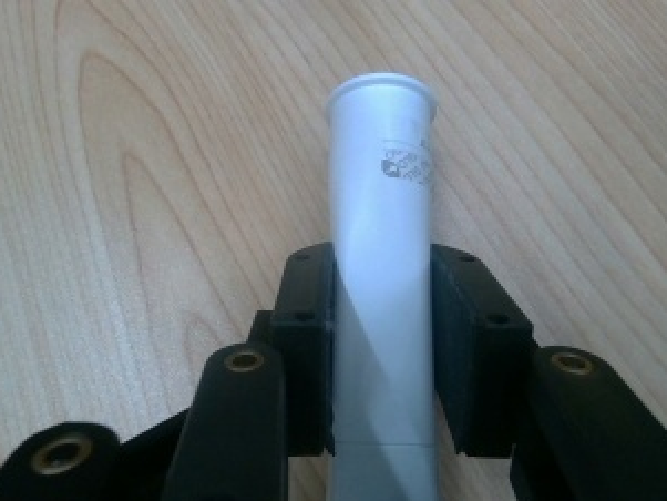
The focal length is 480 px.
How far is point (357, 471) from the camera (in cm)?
7.5
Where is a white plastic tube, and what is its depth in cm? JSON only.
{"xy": [382, 105], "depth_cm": 10.4}
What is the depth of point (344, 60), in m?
0.14
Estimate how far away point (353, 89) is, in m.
0.11
